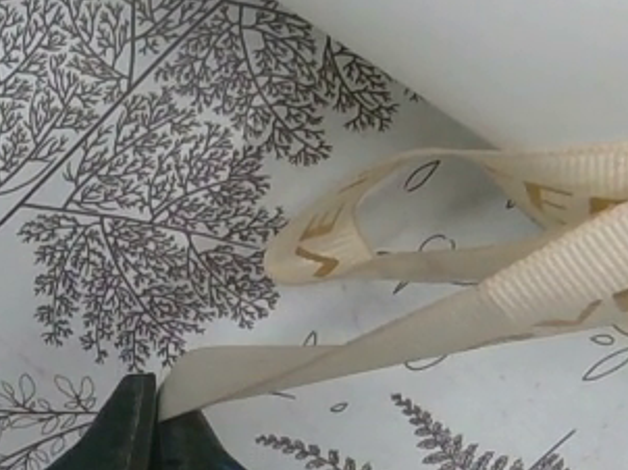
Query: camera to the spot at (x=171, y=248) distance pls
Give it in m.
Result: Relative to the camera, the spot at (x=171, y=248) sits at a depth of 0.152 meters.
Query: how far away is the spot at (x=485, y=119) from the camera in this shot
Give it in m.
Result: The camera is separated from the spot at (x=485, y=119) by 0.128 meters.
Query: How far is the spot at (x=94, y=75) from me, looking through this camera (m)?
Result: The spot at (x=94, y=75) lies at roughly 0.143 meters from the camera.
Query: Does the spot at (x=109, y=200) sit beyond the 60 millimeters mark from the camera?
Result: Yes.
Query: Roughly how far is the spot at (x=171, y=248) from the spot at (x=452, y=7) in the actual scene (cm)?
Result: The direct distance between the spot at (x=171, y=248) and the spot at (x=452, y=7) works out to 6.5 centimeters.
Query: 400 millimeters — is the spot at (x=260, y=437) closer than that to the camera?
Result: Yes.
